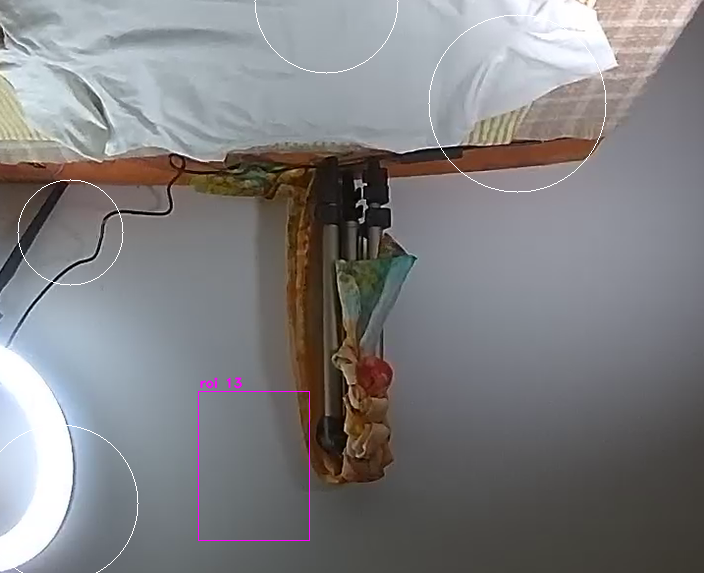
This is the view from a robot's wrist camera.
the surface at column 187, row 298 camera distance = 651 mm
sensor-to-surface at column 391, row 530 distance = 591 mm
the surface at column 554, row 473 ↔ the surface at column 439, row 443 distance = 127 mm
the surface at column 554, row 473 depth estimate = 599 mm
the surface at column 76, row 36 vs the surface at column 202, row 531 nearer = the surface at column 76, row 36
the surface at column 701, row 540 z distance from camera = 569 mm
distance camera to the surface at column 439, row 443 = 611 mm
